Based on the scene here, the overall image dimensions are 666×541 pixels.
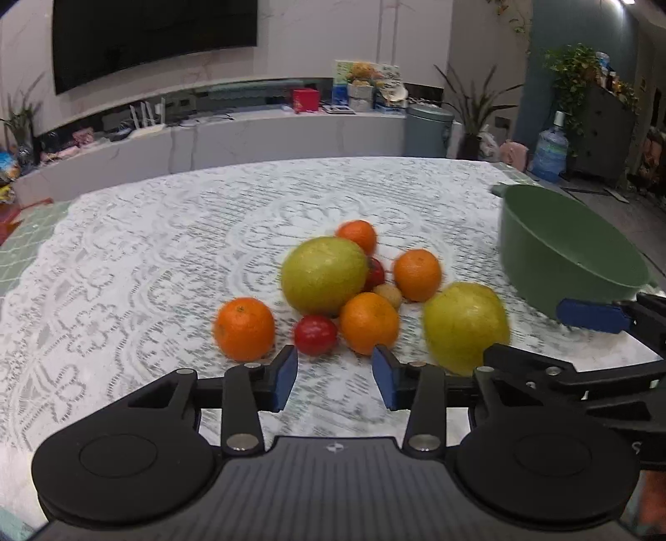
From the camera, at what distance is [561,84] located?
1674mm

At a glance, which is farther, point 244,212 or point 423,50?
point 423,50

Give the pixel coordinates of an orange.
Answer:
(369,323)

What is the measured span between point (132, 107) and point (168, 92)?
8.85 inches

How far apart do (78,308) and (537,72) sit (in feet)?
9.52

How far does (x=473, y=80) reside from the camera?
1.69m

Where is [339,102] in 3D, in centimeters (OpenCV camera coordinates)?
(3.1, -103.2, 161.8)

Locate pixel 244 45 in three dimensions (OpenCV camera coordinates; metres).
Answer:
(-0.465, -1.207, 1.231)

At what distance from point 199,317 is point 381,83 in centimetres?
181.0

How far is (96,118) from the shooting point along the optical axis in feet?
4.20

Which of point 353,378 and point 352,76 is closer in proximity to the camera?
point 353,378

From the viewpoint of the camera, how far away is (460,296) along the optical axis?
7.86 inches

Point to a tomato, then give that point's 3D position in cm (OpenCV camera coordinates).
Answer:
(315, 334), at (-1.3, 3.9, 21.7)

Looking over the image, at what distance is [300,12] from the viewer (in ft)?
4.04

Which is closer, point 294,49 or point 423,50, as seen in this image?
point 294,49

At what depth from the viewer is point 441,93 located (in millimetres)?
1743

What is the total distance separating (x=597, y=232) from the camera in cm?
29.4

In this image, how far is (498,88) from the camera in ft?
5.75

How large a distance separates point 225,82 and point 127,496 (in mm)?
1867
